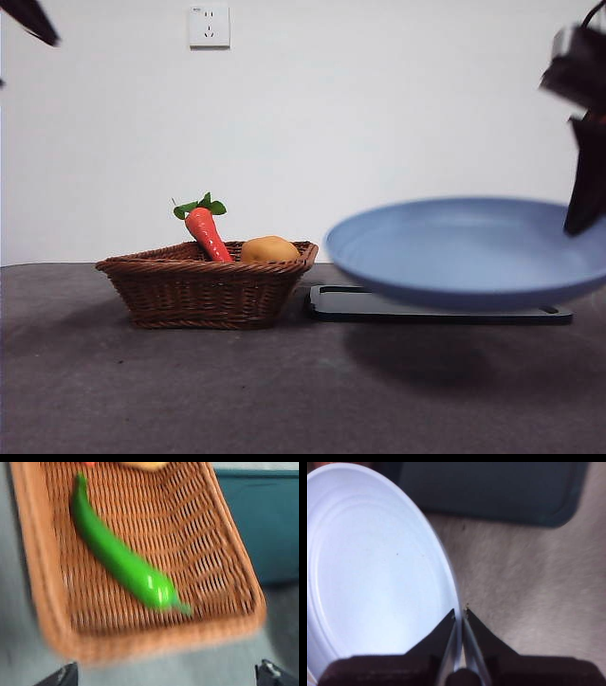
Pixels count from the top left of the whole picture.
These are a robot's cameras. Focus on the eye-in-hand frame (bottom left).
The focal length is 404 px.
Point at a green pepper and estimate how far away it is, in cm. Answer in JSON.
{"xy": [122, 557], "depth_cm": 35.8}
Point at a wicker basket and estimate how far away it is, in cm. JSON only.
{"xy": [29, 539], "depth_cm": 31.1}
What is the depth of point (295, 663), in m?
0.426
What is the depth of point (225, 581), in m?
0.385
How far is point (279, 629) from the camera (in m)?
0.440
